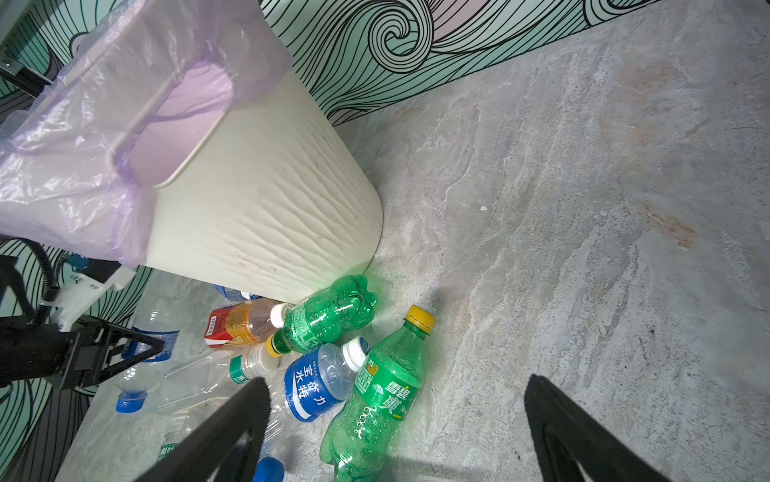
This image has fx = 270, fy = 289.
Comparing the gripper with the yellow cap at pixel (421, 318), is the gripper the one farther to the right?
No.
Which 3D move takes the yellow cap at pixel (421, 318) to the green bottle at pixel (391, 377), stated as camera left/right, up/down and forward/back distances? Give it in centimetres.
Left: 3.0 cm, down: 4.3 cm, back: 2.7 cm.
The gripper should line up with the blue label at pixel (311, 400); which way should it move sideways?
Left.
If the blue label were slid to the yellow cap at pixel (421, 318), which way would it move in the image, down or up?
Up.
